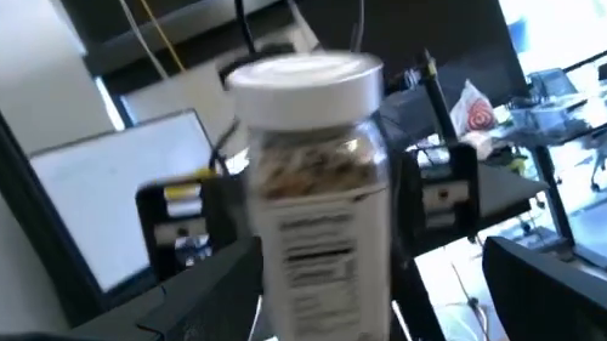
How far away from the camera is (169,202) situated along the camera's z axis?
22.3cm

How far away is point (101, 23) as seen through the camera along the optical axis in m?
3.258

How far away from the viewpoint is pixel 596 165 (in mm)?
3106

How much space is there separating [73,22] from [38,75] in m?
0.604

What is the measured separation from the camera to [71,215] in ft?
8.126

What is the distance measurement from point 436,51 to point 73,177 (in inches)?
112.26

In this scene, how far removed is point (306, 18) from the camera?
125.77 inches

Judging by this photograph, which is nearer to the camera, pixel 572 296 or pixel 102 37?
pixel 572 296

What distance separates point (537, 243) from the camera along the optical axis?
2460 mm

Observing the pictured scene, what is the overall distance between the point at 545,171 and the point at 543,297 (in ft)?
9.372

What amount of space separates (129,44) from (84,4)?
42.9cm

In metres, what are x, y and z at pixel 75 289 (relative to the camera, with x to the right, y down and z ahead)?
(-1.249, 0.659, 2.251)

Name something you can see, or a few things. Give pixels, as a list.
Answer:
- jar (312, 232)

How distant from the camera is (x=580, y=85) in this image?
2.278 metres

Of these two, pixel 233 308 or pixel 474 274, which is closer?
pixel 233 308

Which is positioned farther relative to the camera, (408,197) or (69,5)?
(69,5)

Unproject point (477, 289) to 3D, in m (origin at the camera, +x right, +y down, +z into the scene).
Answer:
(1.071, 0.730, 2.303)

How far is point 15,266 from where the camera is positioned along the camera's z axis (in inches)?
90.81
